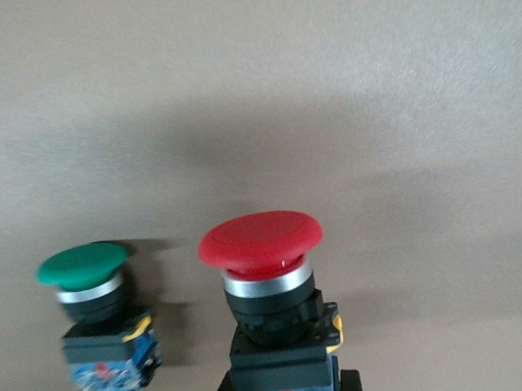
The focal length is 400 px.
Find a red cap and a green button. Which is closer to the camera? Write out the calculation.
Red cap: pixel (259, 245), depth ≈ 11.9 cm
Green button: pixel (83, 267), depth ≈ 18.3 cm
Compare the depths: 11.9 < 18.3
Closer to the camera: red cap
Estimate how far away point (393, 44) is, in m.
0.172
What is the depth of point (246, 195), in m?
0.197
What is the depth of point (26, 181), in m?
0.199
